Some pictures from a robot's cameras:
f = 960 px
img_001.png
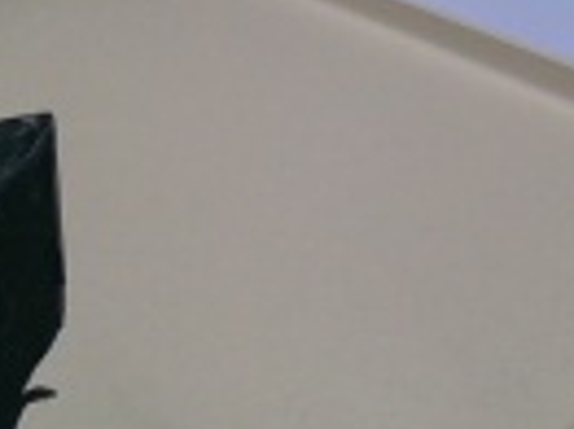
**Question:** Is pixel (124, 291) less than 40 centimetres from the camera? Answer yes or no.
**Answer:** Yes

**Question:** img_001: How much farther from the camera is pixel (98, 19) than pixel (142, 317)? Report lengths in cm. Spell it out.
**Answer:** Thirteen centimetres

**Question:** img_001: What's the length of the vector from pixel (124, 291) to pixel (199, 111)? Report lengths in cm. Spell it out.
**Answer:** Nine centimetres

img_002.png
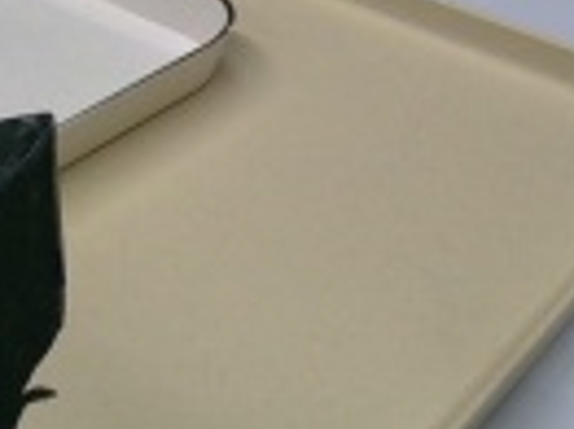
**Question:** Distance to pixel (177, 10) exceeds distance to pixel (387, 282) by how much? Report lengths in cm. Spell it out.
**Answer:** Ten centimetres

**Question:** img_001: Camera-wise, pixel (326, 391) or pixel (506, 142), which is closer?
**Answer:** Pixel (326, 391)

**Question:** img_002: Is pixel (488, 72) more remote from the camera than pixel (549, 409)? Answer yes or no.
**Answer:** Yes

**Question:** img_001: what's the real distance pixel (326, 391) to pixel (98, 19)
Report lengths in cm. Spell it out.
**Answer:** Twenty-one centimetres

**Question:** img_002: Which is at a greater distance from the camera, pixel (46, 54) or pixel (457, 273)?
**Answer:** Pixel (46, 54)

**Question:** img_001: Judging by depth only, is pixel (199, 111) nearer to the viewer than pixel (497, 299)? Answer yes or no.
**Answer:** No

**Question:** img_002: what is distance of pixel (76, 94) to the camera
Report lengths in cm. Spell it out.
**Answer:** Thirty-one centimetres

